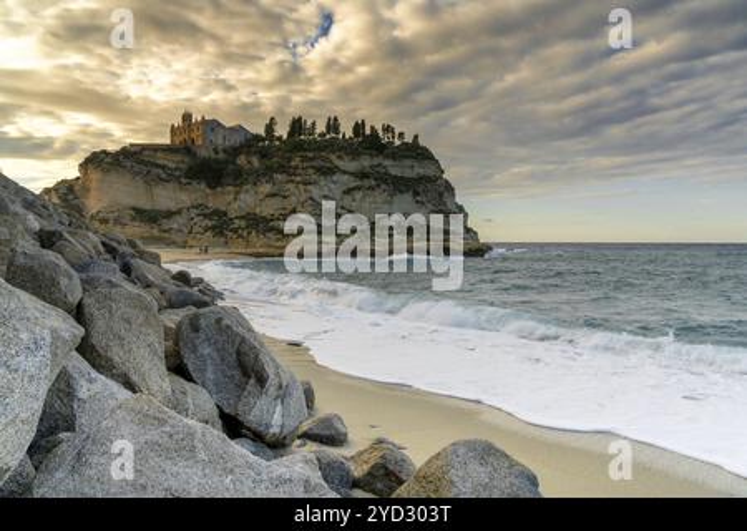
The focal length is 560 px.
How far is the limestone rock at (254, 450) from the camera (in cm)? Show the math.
Endpoints: (234, 439), (274, 456)
Real size: about 39.6 cm
Apparent size = sqrt((274 - 234)^2 + (456 - 439)^2) = 43 px
Depth = focal length * real size / apparent size = 560 * 39.6 / 43 = 515.7 cm
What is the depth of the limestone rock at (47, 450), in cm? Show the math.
Endpoints: (35, 468), (74, 432)
Real size: about 29.9 cm
Apparent size = sqrt((74 - 35)^2 + (468 - 432)^2) = 53 px
Depth = focal length * real size / apparent size = 560 * 29.9 / 53 = 315.9 cm
